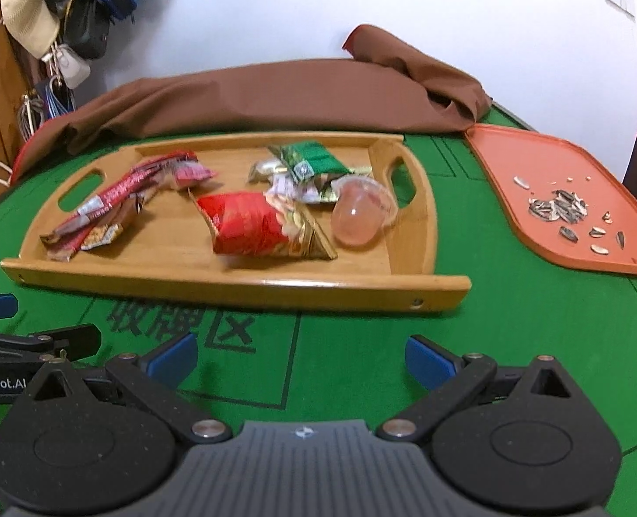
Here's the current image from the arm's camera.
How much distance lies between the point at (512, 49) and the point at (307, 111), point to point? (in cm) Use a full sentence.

The distance from the point at (512, 49) to the point at (307, 111) is 78.6 centimetres.

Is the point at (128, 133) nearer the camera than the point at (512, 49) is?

Yes.

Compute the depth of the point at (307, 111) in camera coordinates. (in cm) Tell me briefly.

The depth of the point at (307, 111) is 43.8 centimetres.

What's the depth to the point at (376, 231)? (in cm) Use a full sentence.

From the look of it, the point at (376, 231) is 21.8 centimetres from the camera.

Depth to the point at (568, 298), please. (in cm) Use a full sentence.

In camera coordinates, the point at (568, 298) has a depth of 19.4 centimetres.

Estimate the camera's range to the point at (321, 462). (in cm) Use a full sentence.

The range from the camera to the point at (321, 462) is 4.8 centimetres.

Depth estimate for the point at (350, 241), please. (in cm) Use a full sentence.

The photo places the point at (350, 241) at a depth of 21.8 centimetres.

